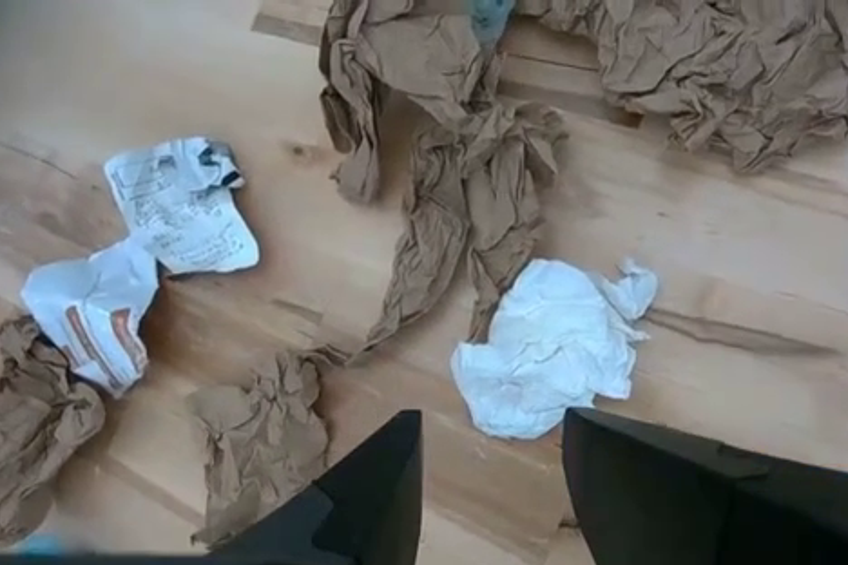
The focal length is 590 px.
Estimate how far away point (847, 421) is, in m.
0.199
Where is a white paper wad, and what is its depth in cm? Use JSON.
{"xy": [86, 296], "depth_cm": 28.1}
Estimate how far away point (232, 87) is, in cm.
29.2
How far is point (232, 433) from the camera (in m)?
0.255
